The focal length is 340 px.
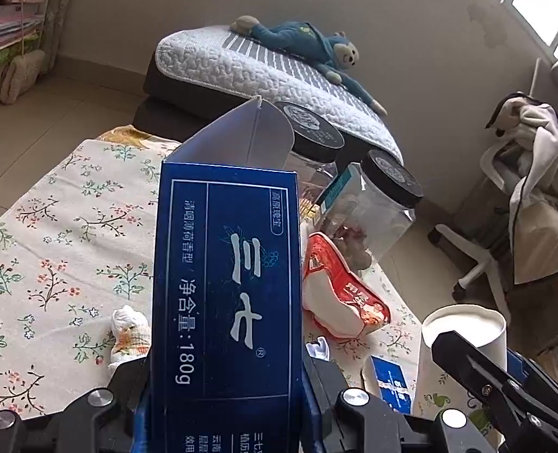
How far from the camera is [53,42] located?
0.89 m

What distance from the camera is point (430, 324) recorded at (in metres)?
0.20

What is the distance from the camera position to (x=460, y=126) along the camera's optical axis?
127.7 cm

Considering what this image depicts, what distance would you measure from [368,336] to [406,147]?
3.748 ft

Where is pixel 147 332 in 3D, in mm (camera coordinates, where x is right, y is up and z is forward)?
(-105, -86, 247)

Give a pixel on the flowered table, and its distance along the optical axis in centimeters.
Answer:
(45,246), 28.3 centimeters

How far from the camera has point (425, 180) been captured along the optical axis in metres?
1.46

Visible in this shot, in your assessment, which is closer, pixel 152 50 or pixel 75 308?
pixel 75 308

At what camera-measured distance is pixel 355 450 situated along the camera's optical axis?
0.06 metres

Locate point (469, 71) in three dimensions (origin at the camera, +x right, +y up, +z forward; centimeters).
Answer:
(80.3, 64.0, 111.6)

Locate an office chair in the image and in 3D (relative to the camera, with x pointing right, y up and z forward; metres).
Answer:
(496,273), at (0.964, -0.178, 1.239)

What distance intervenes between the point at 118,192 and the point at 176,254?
35.1 centimetres

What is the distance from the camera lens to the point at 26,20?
2.287ft

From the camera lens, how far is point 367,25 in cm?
102.8

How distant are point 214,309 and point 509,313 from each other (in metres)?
1.52

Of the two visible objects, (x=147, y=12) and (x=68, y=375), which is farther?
(x=147, y=12)

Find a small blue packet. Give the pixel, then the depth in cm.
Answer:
[392, 382], 34.4 cm

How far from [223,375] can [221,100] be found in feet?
2.02

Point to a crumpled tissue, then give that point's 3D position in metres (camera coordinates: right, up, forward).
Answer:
(129,333), at (-0.117, -0.084, 0.236)

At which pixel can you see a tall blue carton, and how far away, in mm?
(227,327), 81 mm

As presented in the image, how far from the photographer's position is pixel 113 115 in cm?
97.7

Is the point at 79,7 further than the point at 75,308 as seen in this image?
Yes
